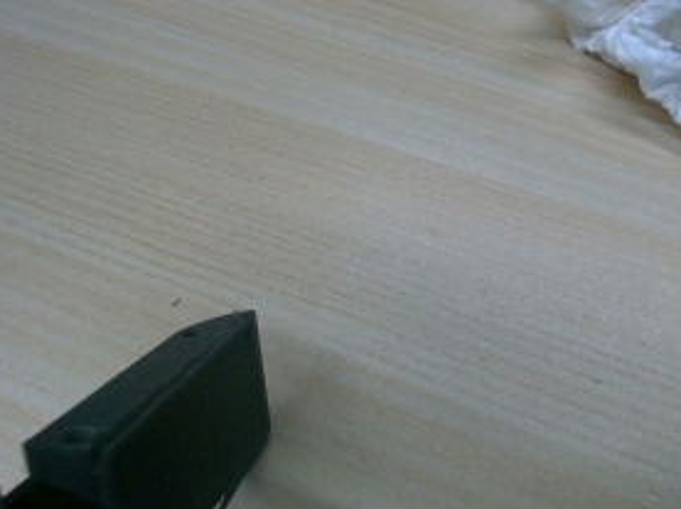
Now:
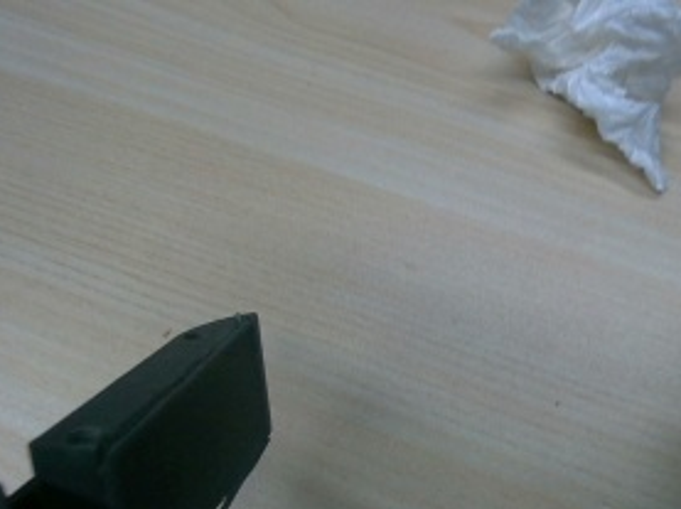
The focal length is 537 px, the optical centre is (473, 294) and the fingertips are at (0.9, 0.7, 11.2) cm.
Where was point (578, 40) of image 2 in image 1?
out of view
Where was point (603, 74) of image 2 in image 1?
[646, 25]
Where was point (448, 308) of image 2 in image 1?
[476, 277]
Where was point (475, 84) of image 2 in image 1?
[506, 45]
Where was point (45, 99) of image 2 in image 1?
[57, 64]
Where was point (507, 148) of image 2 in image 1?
[540, 110]
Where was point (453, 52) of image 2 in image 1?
[482, 12]
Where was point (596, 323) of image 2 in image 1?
[639, 294]
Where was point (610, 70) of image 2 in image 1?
[654, 21]
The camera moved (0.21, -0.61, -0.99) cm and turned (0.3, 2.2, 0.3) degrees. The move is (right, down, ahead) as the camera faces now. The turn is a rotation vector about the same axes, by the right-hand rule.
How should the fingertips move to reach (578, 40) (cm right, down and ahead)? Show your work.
Match in image 1: out of view, so can't triangulate
Estimated depth ≈ 13.9 cm
Right of the camera = (x - centre x) · depth / focal length = (578 - 473) · 13.9 / 537 = 2.7 cm
Down from the camera = (y - centre y) · depth / focal length = (40 - 294) · 13.9 / 537 = -6.6 cm
Offset = (right, down, depth) - fingertips = (2.7, -6.6, 13.9) - (0.9, 0.7, 11.2) = (1.8, -7.3, 2.7) cm
Between the fingers? no
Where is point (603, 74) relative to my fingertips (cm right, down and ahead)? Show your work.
Match in image 1: (646, 25)
Lens distortion: small
With the camera's turn undone = (646, 25) rotated by (-0.3, -2.2, -0.3) degrees = (622, 31)
Disparity in y = 31 - 74 = -43 px
Pixels from centre = 31 - 294 = -263 px
Depth = (focal length · move down - pixels from centre · move ahead) / disparity = (537 · (-0.61) - (-263) · (-0.99)) / (-43) = (-327.57 - 260.37) / (-43) = -587.94 / (-43) = 13.7 cm
Right of the camera = (x - centre x) · depth / focal length = (603 - 473) · 13.7 / 537 = 3.3 cm
Down from the camera = (y - centre y) · depth / focal length = (74 - 294) · 13.7 / 537 = -5.6 cm
Offset = (right, down, depth) - fingertips = (3.3, -5.6, 13.7) - (0.9, 0.7, 11.2) = (2.4, -6.3, 2.5) cm
Between the fingers? no
